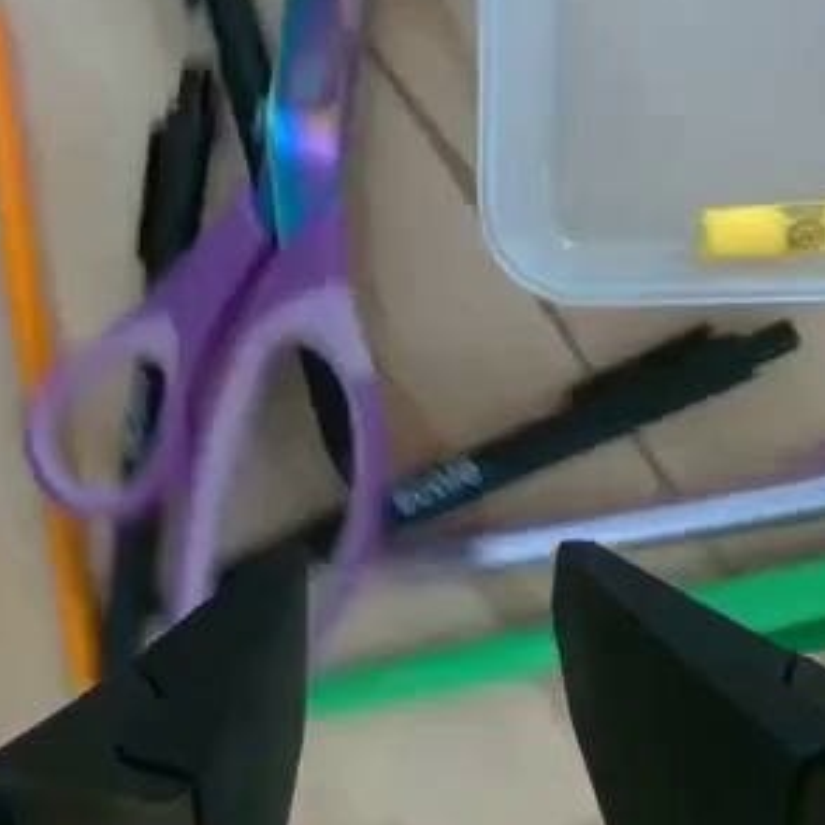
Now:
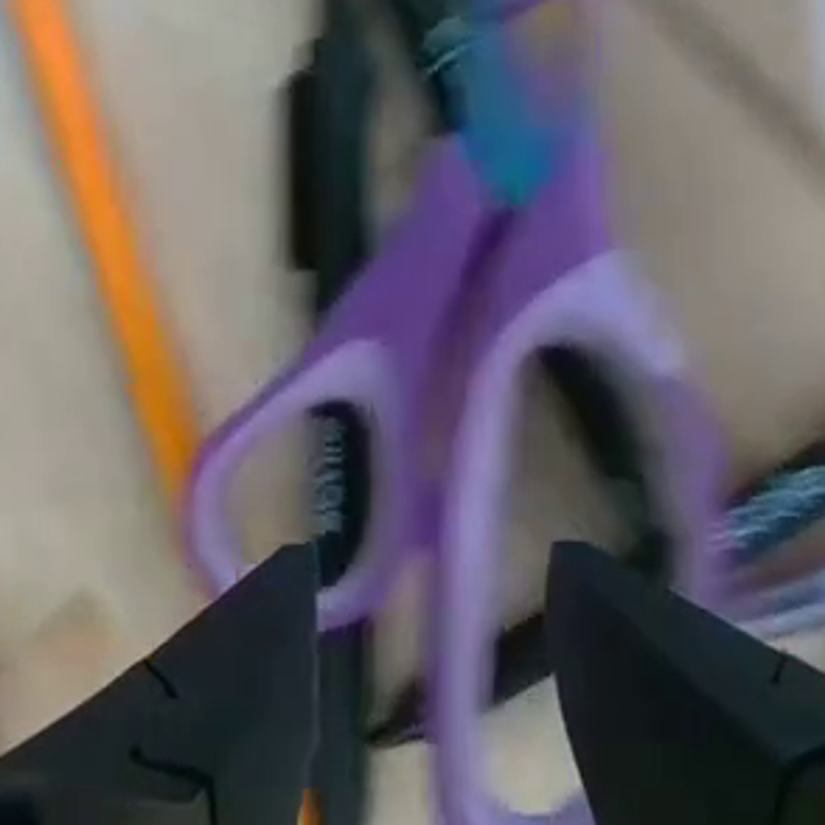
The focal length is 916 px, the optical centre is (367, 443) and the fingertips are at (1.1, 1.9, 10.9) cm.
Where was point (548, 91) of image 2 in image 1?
[318, 168]
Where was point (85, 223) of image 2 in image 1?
out of view
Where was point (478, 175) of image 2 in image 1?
[258, 220]
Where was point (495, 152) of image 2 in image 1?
[271, 207]
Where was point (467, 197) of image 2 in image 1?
[252, 230]
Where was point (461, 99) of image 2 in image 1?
[260, 165]
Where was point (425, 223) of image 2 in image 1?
[220, 243]
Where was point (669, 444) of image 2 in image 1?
[361, 427]
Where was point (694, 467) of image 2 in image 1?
[377, 446]
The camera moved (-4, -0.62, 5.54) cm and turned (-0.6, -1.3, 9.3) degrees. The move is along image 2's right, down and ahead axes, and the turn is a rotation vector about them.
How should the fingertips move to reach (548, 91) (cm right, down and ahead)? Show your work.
Match in image 1: (318, 168)
Lens distortion: small
Without the rotation = (318, 168) rotated by (0.6, 1.3, -9.3) degrees = (294, 168)
Shift in x = 294 - 548 = -254 px
Pixels from centre = 294 - 367 = -73 px
Depth = (focal length · move right - pixels from centre · move ahead) / shift = (916 · (-4) - (-73) · 5.54) / (-254) = (-3664 - (-404.42)) / (-254) = -3259.58 / (-254) = 12.8 cm
Right of the camera = (x - centre x) · depth / focal length = (548 - 367) · 12.8 / 916 = 2.5 cm
Down from the camera = (y - centre y) · depth / focal length = (91 - 443) · 12.8 / 916 = -4.9 cm
From the fingertips = (right, down, depth) - fingertips = (2.5, -4.9, 12.8) - (1.1, 1.9, 10.9) = (1.4, -6.8, 1.9) cm
Between the fingers? no
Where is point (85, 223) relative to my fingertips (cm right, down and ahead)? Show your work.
Match in image 1: out of view, so can't triangulate
Depth by eye ≈ 15.1 cm
Right of the camera = (x - centre x) · depth / focal length = (85 - 367) · 15.1 / 916 = -4.6 cm
Down from the camera = (y - centre y) · depth / focal length = (223 - 443) · 15.1 / 916 = -3.6 cm
From the fingertips = (right, down, depth) - fingertips = (-4.6, -3.6, 15.1) - (1.1, 1.9, 10.9) = (-5.7, -5.5, 4.2) cm
Between the fingers? no
